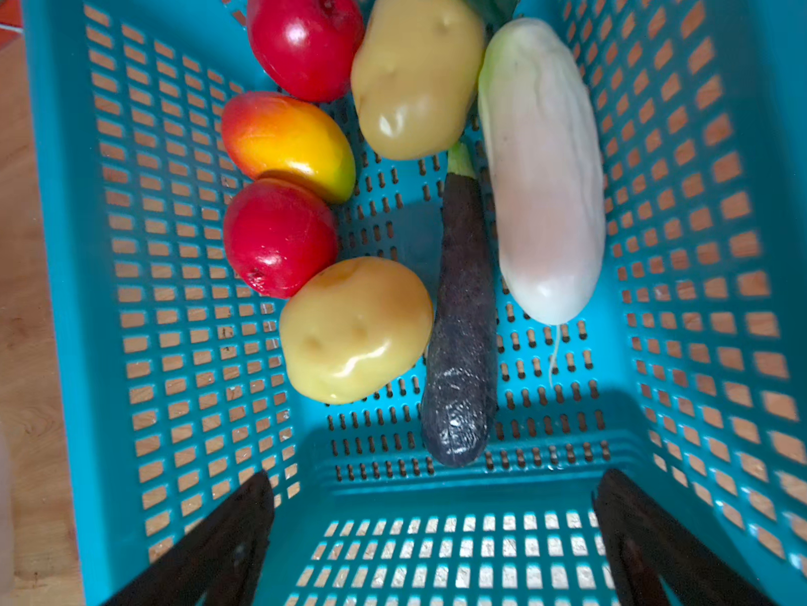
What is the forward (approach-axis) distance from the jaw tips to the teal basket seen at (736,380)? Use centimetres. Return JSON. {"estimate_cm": 2.2}
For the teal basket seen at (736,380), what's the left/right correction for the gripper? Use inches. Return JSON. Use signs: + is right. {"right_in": 3.8}
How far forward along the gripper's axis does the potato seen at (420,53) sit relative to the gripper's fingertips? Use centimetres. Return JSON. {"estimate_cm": 12.5}
